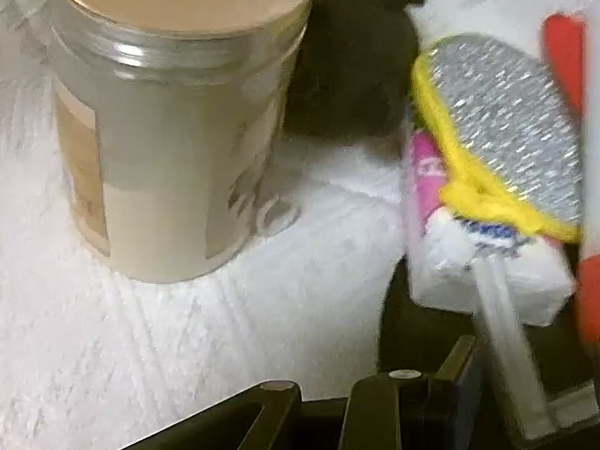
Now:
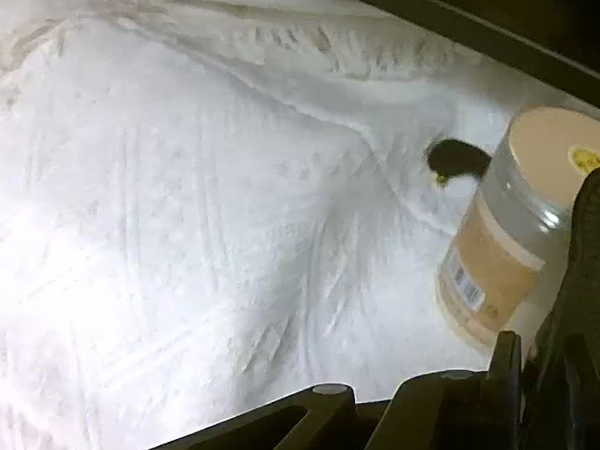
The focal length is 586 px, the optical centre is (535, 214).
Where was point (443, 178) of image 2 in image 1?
hidden
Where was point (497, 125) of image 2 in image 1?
out of view
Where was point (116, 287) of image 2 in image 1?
out of view
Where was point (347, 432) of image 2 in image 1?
on the gripper
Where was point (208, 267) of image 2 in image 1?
out of view
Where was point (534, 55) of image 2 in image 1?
out of view
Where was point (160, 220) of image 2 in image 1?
out of view
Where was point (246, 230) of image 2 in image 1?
out of view
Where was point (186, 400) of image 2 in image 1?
out of view
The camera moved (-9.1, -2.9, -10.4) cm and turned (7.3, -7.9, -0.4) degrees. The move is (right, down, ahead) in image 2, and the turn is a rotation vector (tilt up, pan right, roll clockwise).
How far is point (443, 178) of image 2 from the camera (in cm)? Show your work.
Match in image 1: hidden, so can't triangulate
Depth by eye ≈ 32.4 cm
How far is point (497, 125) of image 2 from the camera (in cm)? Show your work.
Match in image 1: out of view, so can't triangulate
Depth by eye ≈ 35.1 cm
